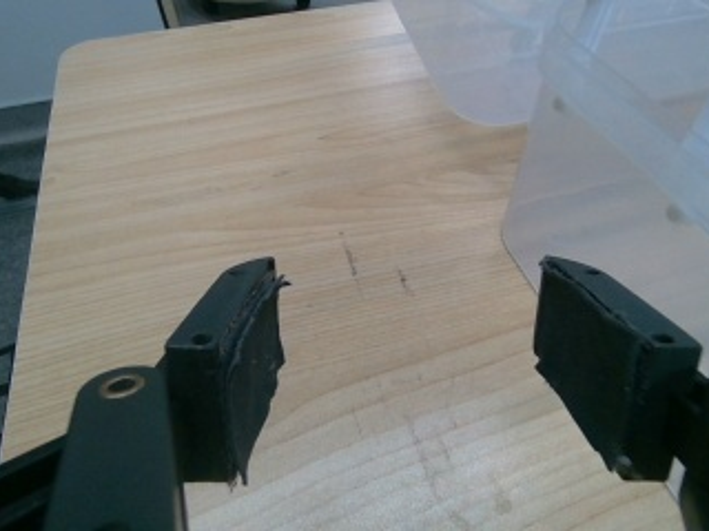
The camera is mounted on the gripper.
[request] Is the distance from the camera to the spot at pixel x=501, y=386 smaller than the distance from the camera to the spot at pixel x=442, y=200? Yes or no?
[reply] Yes.
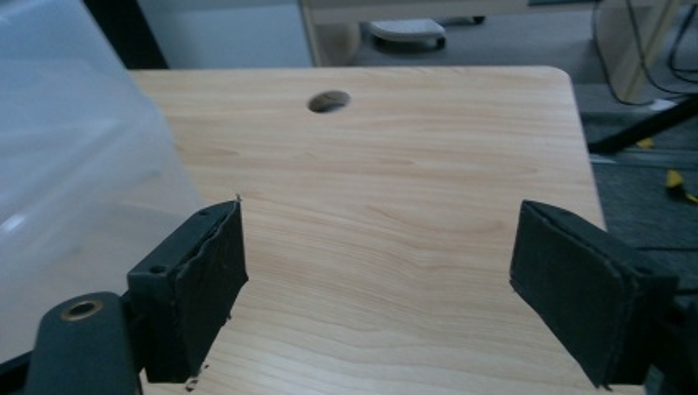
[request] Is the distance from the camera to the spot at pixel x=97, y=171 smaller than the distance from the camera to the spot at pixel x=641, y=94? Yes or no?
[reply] Yes.
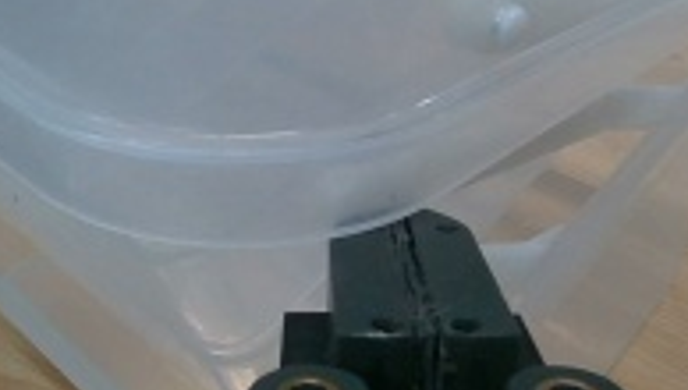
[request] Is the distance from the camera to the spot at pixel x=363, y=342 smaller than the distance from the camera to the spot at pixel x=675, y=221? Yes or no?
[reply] Yes.
